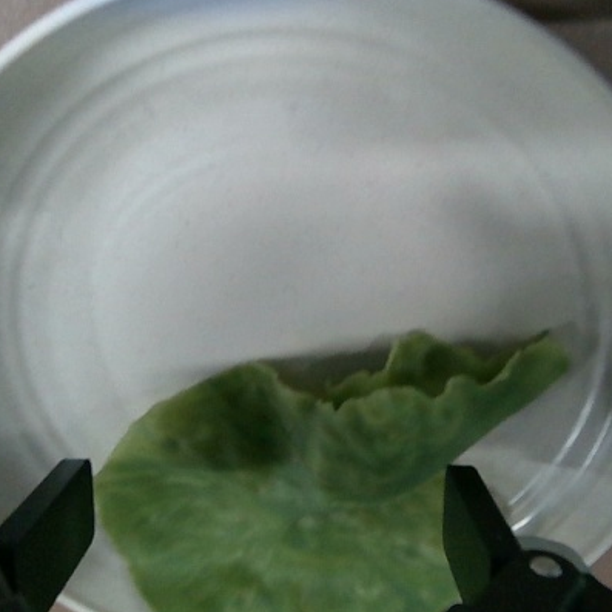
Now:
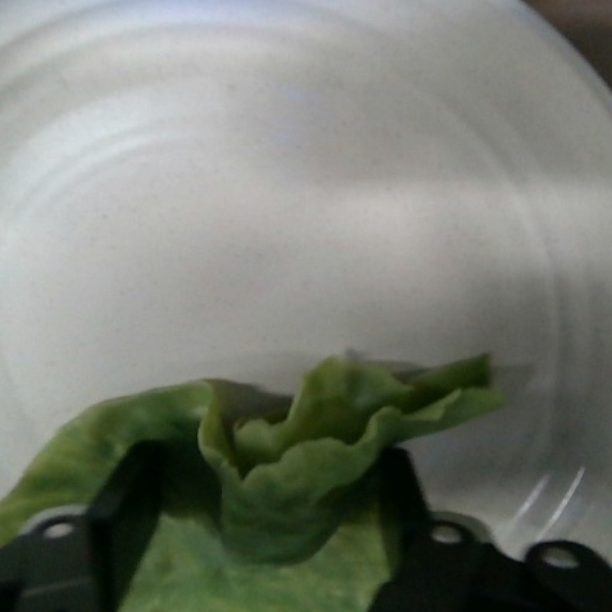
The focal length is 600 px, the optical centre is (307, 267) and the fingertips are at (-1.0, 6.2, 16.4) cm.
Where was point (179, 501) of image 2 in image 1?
[257, 468]
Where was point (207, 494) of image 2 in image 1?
[283, 458]
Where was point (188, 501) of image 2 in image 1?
[266, 467]
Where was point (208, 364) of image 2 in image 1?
[279, 345]
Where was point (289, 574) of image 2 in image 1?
[357, 525]
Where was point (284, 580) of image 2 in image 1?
[352, 532]
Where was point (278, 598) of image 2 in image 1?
[346, 549]
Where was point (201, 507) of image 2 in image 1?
[280, 468]
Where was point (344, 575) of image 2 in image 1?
[408, 526]
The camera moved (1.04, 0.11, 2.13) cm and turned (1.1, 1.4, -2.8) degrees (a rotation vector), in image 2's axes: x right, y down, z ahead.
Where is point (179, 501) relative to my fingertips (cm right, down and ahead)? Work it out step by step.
Same point in image 1: (257, 468)
Lens distortion: small
Corrected for the turn = (257, 468) rotated by (-1.1, -1.4, 2.8) degrees = (232, 478)
Parallax in x = 232 - 179 = 53 px
Pixels from centre = 232 - 307 = -75 px
Depth = (focal length * move right - pixels from centre * move ahead) / parallax = (600 * 1.04 - (-75) * 2.13) / 53 = (624 - (-159.75)) / 53 = 783.75 / 53 = 14.8 cm
Right of the camera = (x - centre x) * depth / focal length = (179 - 307) * 14.8 / 600 = -3.2 cm
Down from the camera = (y - centre y) * depth / focal length = (501 - 267) * 14.8 / 600 = 5.8 cm
From the fingertips = (right, down, depth) - fingertips = (-3.2, 5.8, 14.8) - (-1.0, 6.2, 16.4) = (-2.2, -0.4, -1.6) cm
Between the fingers? maybe
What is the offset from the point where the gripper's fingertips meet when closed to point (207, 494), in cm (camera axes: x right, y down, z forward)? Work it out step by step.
Same point in image 1: (283, 458)
Lens distortion: small
Corrected for the turn = (283, 458) rotated by (-1.1, -1.4, 2.8) degrees = (258, 469)
Parallax in x = 258 - 207 = 51 px
Pixels from centre = 258 - 307 = -49 px
Depth = (focal length * move right - pixels from centre * move ahead) / parallax = (600 * 1.04 - (-49) * 2.13) / 51 = (624 - (-104.37)) / 51 = 728.37 / 51 = 14.3 cm
Right of the camera = (x - centre x) * depth / focal length = (207 - 307) * 14.3 / 600 = -2.4 cm
Down from the camera = (y - centre y) * depth / focal length = (494 - 267) * 14.3 / 600 = 5.4 cm
From the fingertips = (right, down, depth) - fingertips = (-2.4, 5.4, 14.3) - (-1.0, 6.2, 16.4) = (-1.4, -0.8, -2.1) cm
Between the fingers? yes
